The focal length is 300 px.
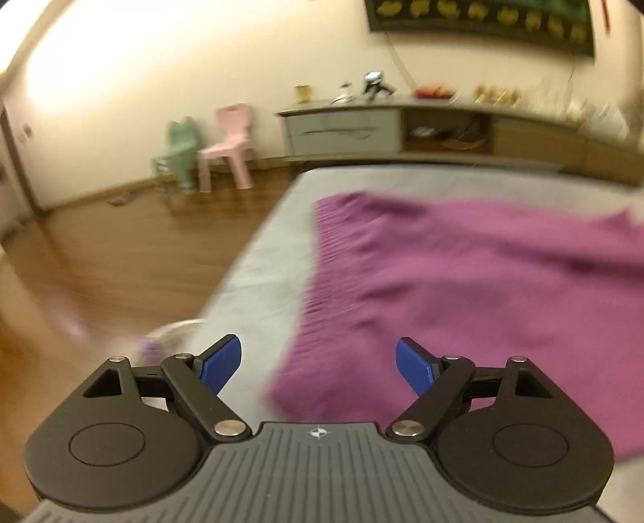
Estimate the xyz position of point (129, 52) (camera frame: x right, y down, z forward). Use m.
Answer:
(-1.508, -1.730, 1.529)

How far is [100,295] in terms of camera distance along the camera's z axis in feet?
3.936

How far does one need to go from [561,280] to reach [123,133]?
293.0 cm

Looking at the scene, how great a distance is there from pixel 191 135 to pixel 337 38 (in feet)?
3.972

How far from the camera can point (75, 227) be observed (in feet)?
6.778

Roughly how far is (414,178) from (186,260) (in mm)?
1108

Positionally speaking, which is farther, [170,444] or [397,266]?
[397,266]

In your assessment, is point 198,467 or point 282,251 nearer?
point 198,467

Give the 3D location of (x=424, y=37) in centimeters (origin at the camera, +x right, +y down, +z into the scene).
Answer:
(56.7, -132.3, 124.9)

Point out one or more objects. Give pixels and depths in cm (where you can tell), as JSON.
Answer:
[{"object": "grey table", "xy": [266, 258], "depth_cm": 37.8}, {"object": "purple knitted garment", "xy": [463, 274], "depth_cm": 29.6}, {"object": "wooden floor", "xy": [133, 250], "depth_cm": 147.5}, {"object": "long low sideboard", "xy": [403, 125]}]

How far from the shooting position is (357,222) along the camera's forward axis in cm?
39.4

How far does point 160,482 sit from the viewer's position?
0.043 metres

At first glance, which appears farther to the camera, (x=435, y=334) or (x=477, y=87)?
(x=477, y=87)

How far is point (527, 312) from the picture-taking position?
0.246 metres

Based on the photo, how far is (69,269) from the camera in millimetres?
1475

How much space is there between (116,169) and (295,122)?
2.000 metres

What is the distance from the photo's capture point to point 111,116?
1.913m

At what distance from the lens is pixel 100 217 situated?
2059 mm
